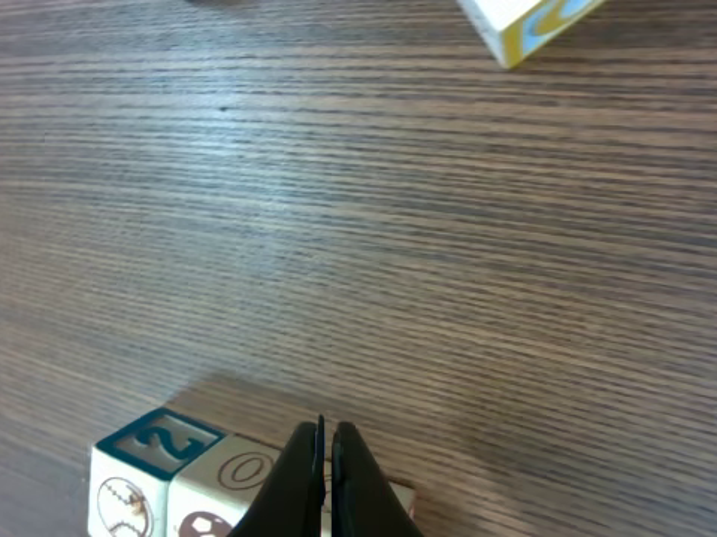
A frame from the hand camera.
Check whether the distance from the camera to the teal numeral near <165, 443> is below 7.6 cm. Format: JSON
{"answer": false}

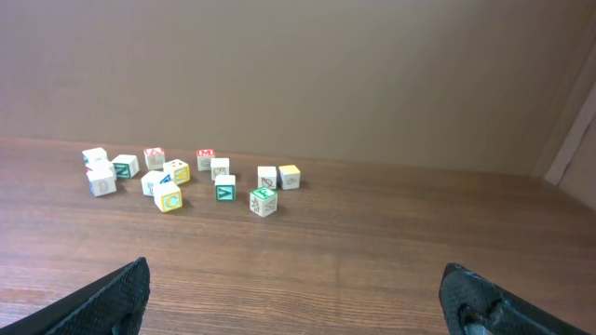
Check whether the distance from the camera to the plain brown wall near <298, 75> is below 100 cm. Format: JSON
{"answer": true}

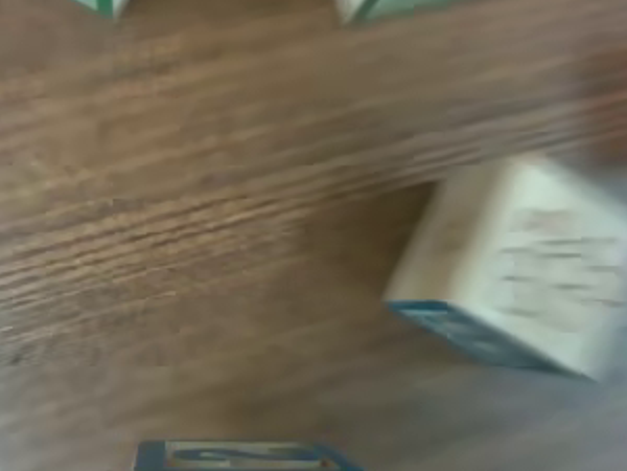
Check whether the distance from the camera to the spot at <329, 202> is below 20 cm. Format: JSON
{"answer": true}

